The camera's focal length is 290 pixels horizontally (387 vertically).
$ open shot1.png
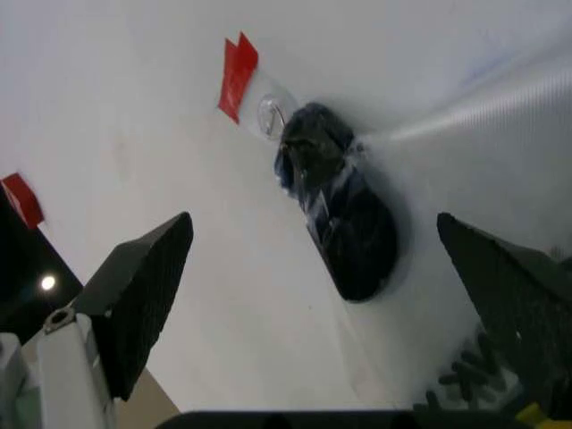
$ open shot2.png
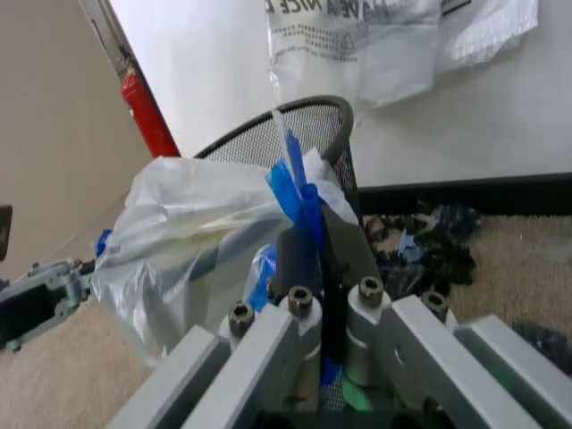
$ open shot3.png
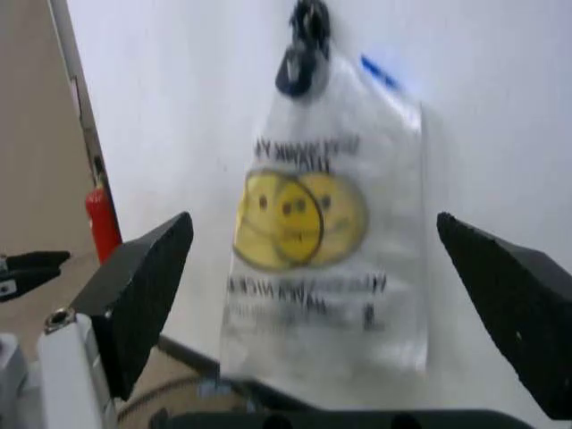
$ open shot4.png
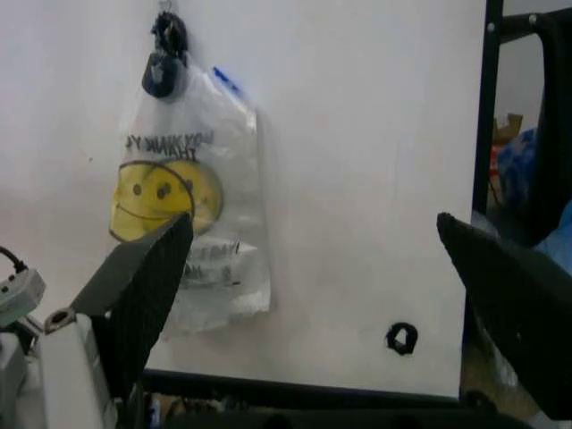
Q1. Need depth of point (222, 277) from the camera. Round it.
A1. 22in, roughly.

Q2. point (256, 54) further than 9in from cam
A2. Yes.

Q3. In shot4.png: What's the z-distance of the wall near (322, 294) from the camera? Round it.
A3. Close to 22in.

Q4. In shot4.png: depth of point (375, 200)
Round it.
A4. Point (375, 200) sits about 20in away.

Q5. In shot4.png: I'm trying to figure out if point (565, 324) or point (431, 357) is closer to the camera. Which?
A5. The nearer one is point (565, 324).

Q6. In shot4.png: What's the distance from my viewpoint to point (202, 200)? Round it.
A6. I'd estimate 21in.

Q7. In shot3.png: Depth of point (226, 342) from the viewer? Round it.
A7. It's about 16in away.

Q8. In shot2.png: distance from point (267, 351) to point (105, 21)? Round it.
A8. It comes to 102in.

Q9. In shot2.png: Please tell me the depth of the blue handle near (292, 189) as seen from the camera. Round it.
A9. About 5in.

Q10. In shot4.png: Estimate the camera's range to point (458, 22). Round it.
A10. Around 17in.

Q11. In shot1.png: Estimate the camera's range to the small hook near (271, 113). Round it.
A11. 9in, roughly.

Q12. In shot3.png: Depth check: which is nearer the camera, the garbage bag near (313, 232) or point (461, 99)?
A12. Point (461, 99) is closer.

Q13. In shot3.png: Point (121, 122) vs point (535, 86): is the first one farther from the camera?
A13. Yes.

